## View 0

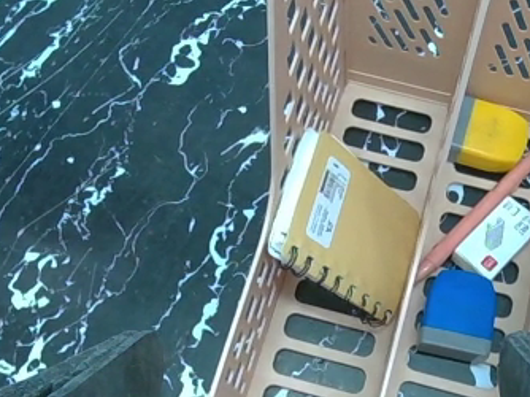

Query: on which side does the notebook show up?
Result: Right.
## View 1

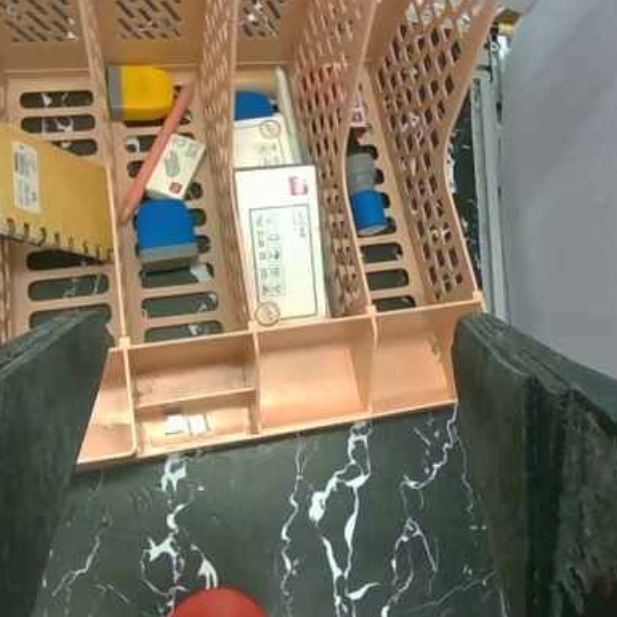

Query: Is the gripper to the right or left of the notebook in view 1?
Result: Right.
